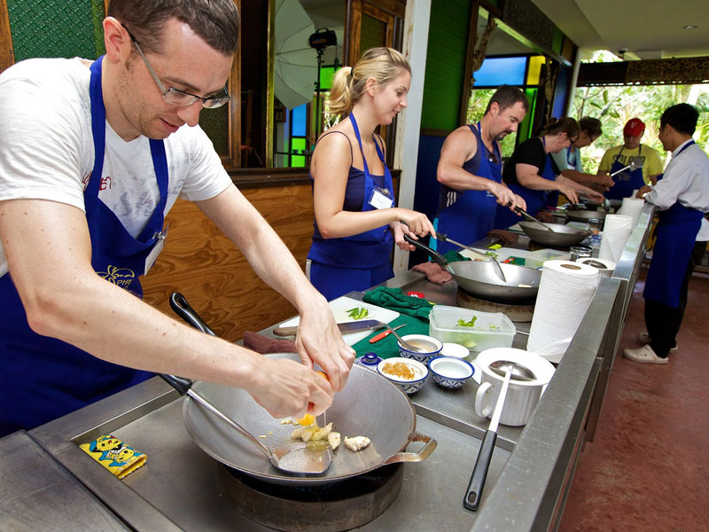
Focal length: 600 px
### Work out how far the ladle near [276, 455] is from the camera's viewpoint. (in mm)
About 916mm.

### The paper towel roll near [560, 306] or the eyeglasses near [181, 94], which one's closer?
The eyeglasses, I think.

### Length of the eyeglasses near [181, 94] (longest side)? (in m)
My estimate is 0.187m.

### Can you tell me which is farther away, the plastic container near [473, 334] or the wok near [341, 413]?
I think the plastic container.

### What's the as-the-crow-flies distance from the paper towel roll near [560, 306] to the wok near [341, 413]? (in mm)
It comes to 510mm.

